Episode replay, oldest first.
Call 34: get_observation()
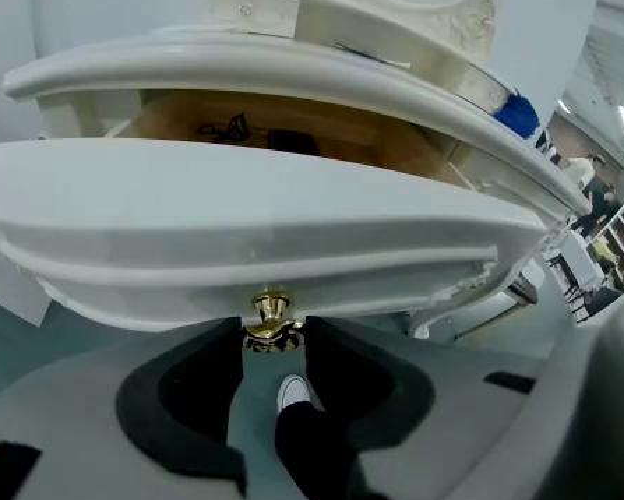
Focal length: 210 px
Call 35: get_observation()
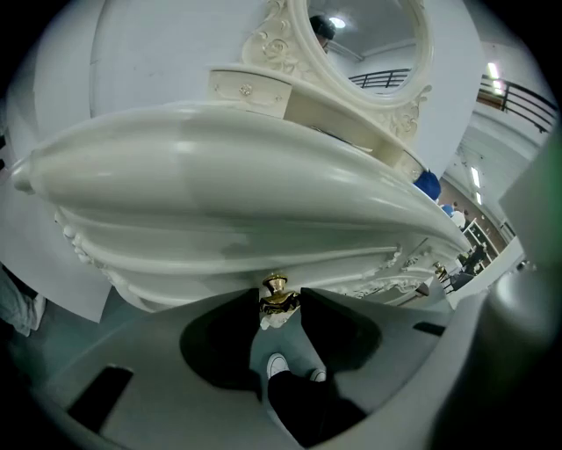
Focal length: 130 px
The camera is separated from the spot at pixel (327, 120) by thirty-one centimetres.
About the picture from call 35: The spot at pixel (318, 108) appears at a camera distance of twenty-six centimetres.
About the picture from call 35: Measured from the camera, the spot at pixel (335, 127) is thirty-two centimetres away.
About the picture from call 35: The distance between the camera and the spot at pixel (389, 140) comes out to twenty-nine centimetres.
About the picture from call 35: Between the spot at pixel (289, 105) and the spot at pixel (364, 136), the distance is twenty-five centimetres.
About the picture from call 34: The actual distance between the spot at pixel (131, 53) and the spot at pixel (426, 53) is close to fifty-five centimetres.
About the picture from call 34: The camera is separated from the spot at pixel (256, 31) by twenty-four centimetres.
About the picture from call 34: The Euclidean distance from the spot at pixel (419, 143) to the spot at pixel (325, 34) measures thirty-four centimetres.
